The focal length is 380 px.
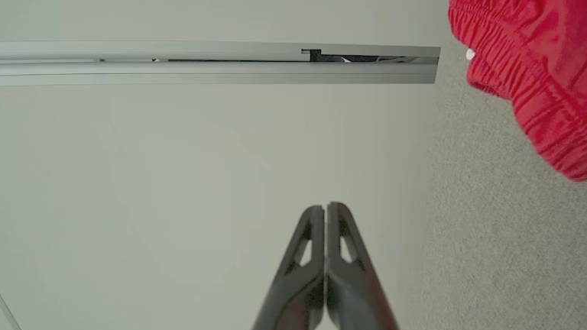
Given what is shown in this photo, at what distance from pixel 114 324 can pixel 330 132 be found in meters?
0.744

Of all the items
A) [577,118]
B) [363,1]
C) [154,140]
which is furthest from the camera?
[154,140]

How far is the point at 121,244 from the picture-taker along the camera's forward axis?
2.843 feet

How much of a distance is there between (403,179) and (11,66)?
0.761 metres

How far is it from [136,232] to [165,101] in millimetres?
318

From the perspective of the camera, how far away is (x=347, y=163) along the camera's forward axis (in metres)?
0.769

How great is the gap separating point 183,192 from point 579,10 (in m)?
0.782

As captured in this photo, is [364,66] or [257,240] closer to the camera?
[364,66]

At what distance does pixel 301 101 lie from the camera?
2.352 feet

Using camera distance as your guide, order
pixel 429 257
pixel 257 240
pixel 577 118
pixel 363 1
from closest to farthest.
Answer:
pixel 577 118, pixel 429 257, pixel 363 1, pixel 257 240

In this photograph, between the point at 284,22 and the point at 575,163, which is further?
the point at 284,22

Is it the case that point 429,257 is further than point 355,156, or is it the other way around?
point 355,156

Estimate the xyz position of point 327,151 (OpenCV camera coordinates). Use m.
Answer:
(0.067, -0.026, 0.760)

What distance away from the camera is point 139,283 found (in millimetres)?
917

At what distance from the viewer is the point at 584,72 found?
0.337ft

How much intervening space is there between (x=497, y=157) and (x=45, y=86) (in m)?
0.762

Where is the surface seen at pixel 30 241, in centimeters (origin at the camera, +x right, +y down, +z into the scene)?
(-58.5, 17.2, 86.0)

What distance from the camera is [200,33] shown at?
67.6 cm

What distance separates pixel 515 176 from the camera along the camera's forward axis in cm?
22.0

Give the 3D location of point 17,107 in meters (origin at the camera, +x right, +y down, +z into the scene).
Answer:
(-0.512, -0.106, 0.729)

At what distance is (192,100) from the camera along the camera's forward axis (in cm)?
72.4

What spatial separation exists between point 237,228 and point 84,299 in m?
0.433

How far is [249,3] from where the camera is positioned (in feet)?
2.119
